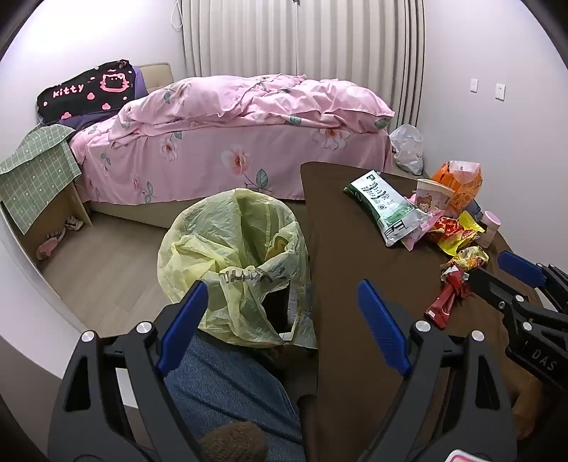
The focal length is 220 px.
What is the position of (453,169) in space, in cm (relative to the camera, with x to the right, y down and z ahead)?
(31.3, -10.6, 29.8)

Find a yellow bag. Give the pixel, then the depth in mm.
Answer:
(231,256), 355 mm

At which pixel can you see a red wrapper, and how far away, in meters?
(447, 298), 0.206 meters

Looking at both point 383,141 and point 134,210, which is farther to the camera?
point 134,210

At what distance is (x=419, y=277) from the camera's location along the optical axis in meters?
0.254

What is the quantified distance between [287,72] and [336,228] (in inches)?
91.25

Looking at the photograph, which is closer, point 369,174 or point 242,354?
point 242,354

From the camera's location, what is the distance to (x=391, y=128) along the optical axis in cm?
199.5

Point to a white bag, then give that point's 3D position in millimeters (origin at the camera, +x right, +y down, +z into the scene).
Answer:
(408, 145), at (1111, -718, 1585)

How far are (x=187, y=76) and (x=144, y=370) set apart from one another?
3.110m

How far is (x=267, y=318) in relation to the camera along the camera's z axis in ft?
0.987

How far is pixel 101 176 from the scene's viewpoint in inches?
36.76

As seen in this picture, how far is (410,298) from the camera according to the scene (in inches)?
8.95

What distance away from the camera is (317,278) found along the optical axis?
0.268 metres

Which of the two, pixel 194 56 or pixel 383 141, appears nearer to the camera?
pixel 383 141

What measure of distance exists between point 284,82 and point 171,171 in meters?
0.748

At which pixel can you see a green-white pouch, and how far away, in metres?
(383, 209), 0.323 metres

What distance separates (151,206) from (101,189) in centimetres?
48.4

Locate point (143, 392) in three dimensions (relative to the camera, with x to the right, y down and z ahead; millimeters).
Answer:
(-40, 47, 40)

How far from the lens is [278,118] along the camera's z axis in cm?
58.8

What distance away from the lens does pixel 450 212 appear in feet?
1.264
